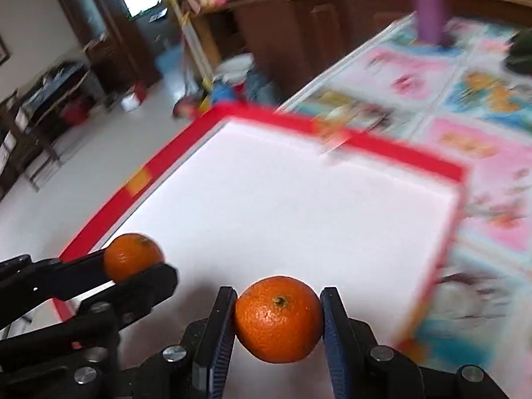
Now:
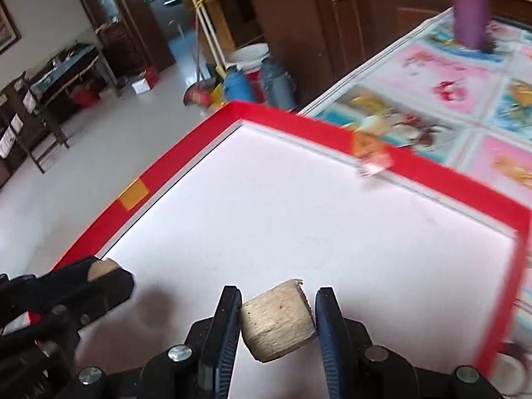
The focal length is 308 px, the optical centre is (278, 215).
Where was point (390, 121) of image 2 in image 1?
[353, 111]
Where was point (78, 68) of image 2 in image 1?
[67, 85]
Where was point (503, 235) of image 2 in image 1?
[447, 192]
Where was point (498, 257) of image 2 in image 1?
[442, 209]
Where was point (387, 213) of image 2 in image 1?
[345, 181]
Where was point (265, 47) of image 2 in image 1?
[249, 58]
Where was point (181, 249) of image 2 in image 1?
[179, 221]
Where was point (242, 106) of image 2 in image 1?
[226, 108]
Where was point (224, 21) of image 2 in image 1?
[210, 35]
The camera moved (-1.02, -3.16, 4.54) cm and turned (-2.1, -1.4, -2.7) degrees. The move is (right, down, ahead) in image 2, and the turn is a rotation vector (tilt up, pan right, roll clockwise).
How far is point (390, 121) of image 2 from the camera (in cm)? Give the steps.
Match in image 1: (353, 111)
Lens distortion: too large to triangulate
Depth ≈ 25.9 cm
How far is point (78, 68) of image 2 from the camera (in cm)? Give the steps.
Match in image 1: (67, 85)
Lens distortion: too large to triangulate
Depth ≈ 255.5 cm
